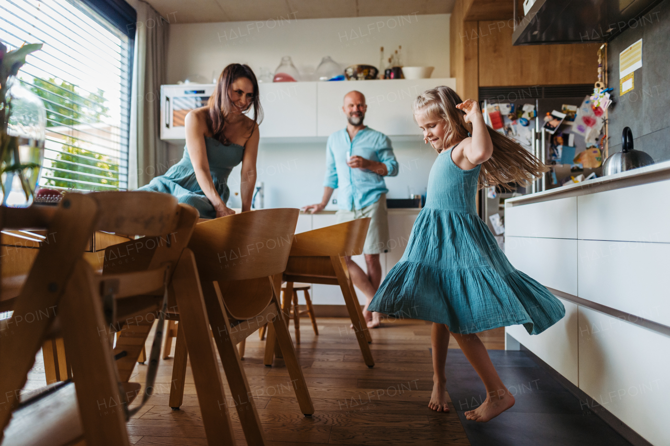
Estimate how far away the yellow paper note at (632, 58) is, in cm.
203.5
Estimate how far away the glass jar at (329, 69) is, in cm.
362.5
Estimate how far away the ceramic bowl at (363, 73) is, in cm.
344.9
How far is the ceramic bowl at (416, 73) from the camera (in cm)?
341.2
